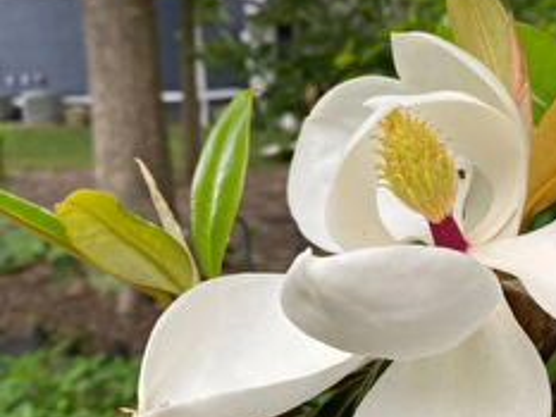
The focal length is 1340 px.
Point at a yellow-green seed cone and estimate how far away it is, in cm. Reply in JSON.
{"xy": [416, 165], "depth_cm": 45.1}
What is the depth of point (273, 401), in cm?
43.5
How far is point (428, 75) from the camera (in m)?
0.459
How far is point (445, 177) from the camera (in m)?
0.459
